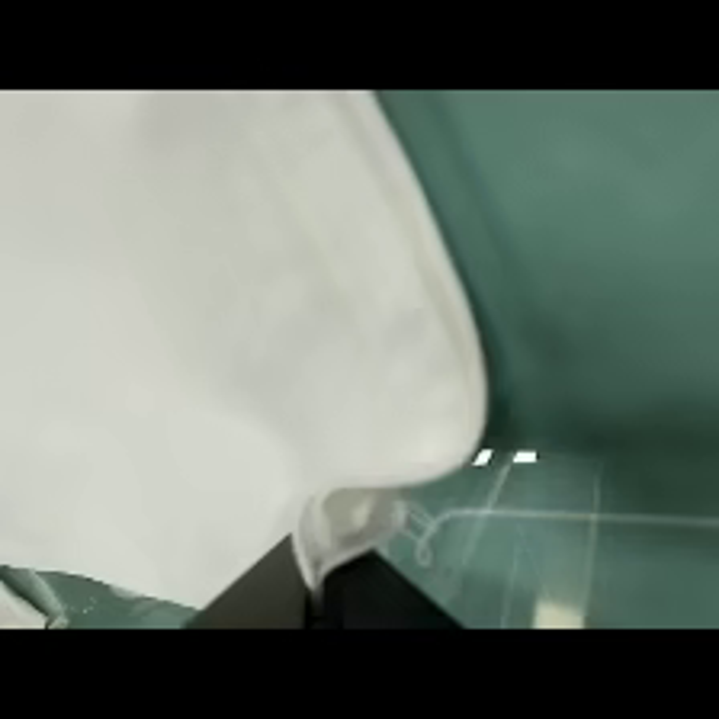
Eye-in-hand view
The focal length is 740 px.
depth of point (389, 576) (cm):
15.4
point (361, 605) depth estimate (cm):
14.2
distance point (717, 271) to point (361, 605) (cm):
8.5
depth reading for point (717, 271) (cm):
11.8
